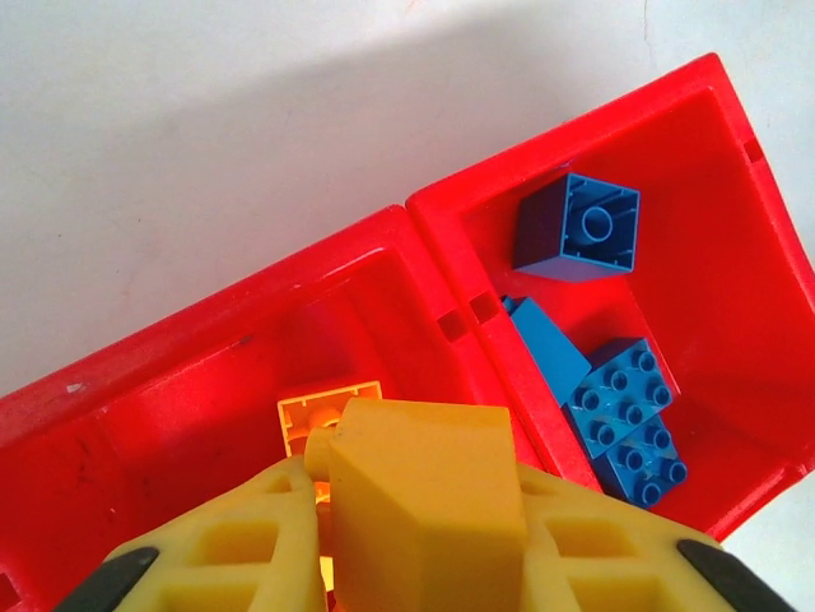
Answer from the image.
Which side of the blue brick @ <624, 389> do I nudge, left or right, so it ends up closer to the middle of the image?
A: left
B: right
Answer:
B
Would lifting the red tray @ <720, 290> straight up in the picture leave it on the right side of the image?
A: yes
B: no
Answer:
A
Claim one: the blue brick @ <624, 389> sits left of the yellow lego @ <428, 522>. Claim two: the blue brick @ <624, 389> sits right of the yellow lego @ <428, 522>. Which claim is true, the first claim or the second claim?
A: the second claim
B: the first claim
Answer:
A
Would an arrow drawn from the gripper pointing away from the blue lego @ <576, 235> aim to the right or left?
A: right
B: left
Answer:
B
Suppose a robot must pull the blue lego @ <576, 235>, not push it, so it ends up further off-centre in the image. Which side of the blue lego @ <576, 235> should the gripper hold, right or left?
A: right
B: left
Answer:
A
